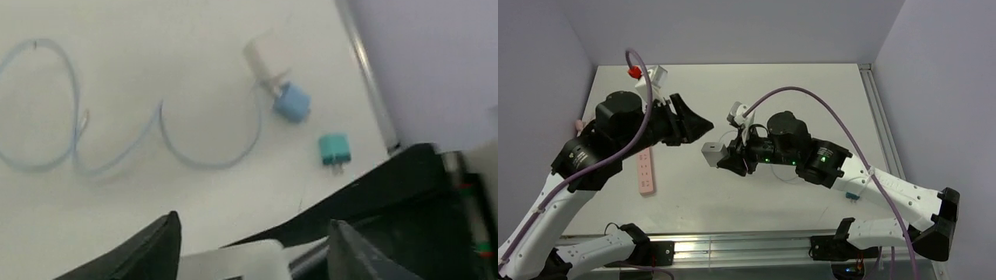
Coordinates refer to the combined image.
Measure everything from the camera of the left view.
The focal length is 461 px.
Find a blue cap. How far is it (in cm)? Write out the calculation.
Position in the image: (293, 102)
Edges: (279, 94), (309, 114)
Apparent size = √((309 - 279)² + (114 - 94)²) = 36 px
Actual size ≈ 5.2 cm
Depth = focal length · actual size / apparent size = 461 · 5.2 / 36 = 66.6 cm
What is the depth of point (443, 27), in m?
0.754
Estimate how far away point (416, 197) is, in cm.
19.4
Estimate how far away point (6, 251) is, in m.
0.421
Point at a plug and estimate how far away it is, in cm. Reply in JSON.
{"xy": [263, 62], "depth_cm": 63.4}
